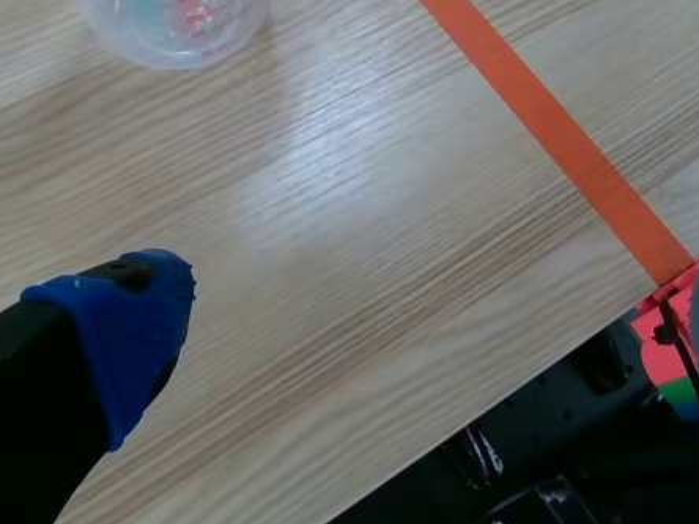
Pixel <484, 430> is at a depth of 22.4cm.
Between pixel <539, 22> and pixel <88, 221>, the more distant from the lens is pixel <539, 22>.
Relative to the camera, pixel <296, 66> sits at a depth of 26.7cm.
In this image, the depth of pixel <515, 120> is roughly 26.1cm.
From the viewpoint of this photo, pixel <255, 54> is 26.8cm away.
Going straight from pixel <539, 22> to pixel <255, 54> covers 12.8cm.
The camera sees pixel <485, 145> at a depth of 25.5cm.
